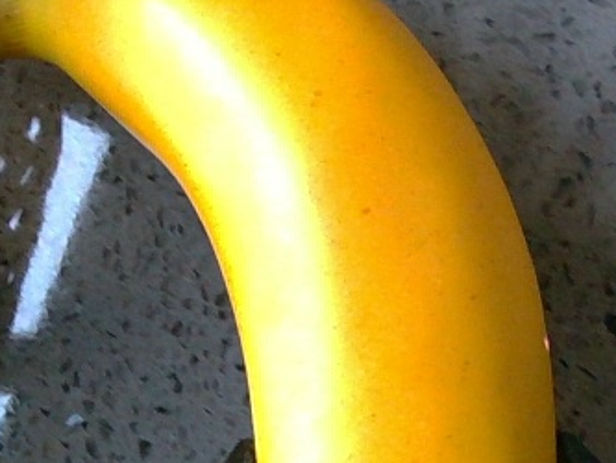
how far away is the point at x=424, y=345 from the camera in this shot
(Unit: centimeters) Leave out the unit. 7.6
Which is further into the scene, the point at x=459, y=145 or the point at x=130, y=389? point at x=130, y=389
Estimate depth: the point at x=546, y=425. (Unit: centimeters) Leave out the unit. 8.1
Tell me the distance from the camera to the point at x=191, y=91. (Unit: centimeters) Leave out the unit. 9.1
